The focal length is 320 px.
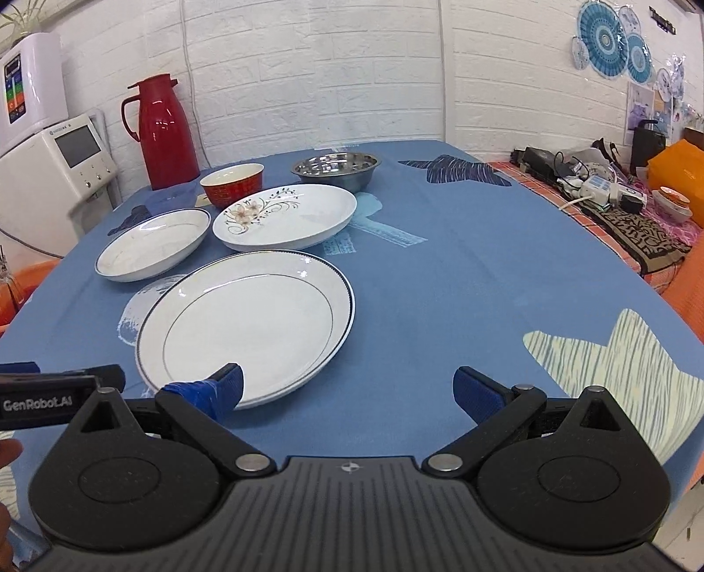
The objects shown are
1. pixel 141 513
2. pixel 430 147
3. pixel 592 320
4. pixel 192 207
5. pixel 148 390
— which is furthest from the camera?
pixel 430 147

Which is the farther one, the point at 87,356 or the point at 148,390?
the point at 87,356

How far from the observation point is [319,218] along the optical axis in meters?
0.426

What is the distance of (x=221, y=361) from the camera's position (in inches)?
9.18

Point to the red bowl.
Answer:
(232, 183)

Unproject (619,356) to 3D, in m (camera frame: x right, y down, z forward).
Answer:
(0.224, 0.059, 0.202)

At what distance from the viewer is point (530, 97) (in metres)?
0.796

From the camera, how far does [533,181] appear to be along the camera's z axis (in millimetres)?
766

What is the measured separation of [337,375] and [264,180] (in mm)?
507

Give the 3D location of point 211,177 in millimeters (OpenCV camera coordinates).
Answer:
(-240, -187, 508)

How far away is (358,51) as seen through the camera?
27.32 inches

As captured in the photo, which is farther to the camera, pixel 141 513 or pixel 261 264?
pixel 261 264

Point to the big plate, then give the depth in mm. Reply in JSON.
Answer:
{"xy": [247, 321], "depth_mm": 266}

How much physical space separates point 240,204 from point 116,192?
0.676 m

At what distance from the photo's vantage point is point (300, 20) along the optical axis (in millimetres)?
623

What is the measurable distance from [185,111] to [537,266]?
34.59 inches

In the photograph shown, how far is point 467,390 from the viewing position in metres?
0.120

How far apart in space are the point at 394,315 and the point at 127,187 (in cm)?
92.7

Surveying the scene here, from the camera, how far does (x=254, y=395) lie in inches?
7.67
